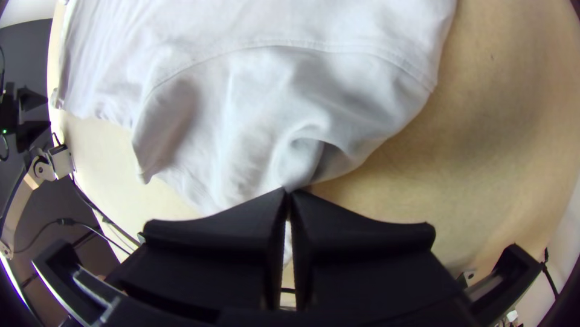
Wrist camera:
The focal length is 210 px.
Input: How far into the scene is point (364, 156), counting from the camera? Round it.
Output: Roughly 4 inches from the viewpoint.
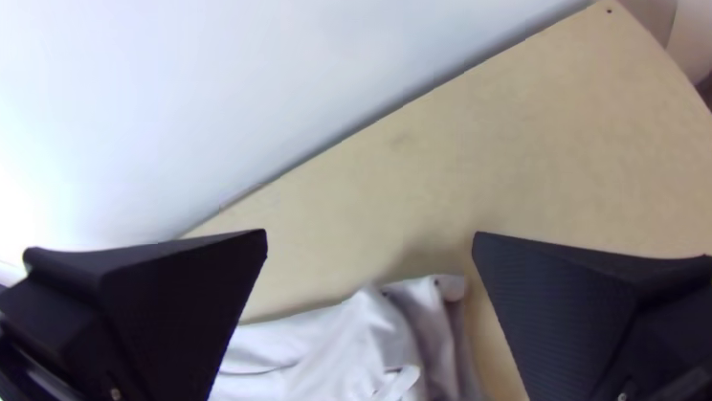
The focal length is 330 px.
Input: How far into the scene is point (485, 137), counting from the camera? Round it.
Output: Roughly 12 inches from the viewpoint.
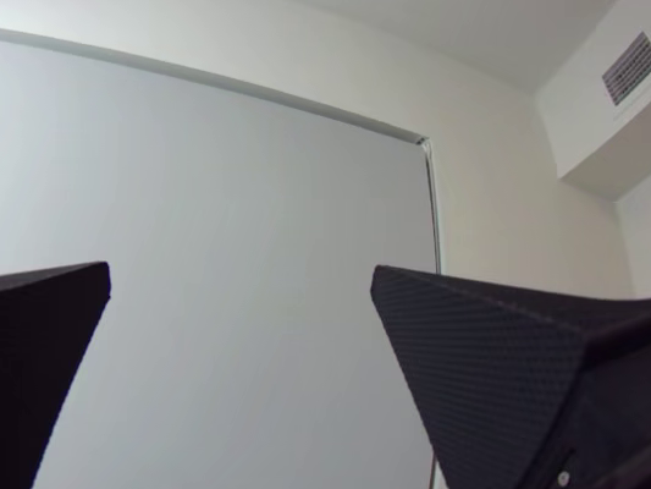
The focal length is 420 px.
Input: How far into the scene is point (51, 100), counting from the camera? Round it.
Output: Roughly 27 inches from the viewpoint.
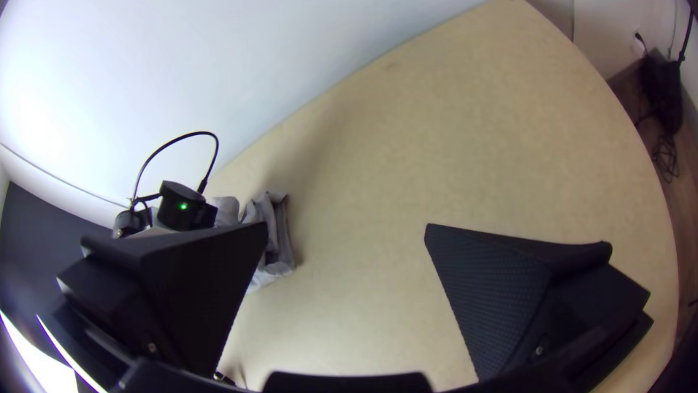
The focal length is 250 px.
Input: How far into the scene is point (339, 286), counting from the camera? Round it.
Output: Roughly 14 inches from the viewpoint.
